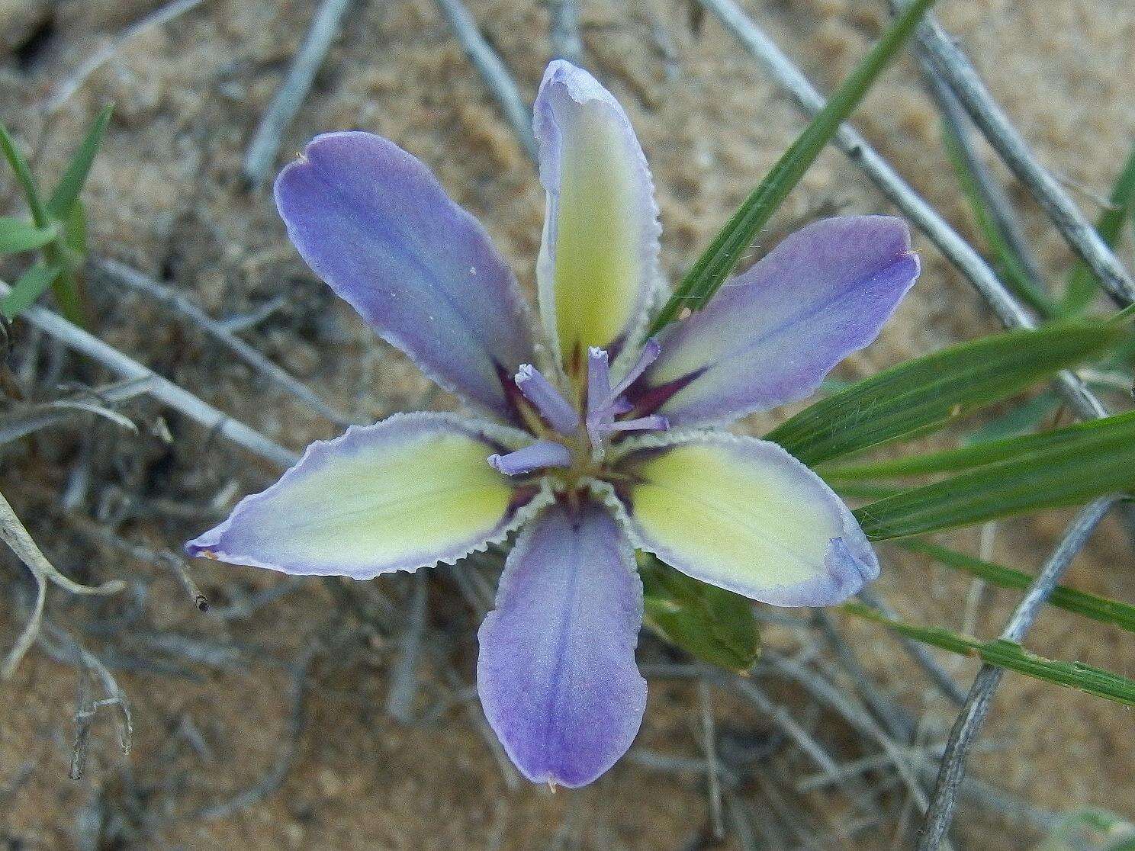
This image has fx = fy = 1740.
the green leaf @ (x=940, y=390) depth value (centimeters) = 12.0
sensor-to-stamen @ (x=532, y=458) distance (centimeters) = 12.6
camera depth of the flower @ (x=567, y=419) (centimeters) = 13.0
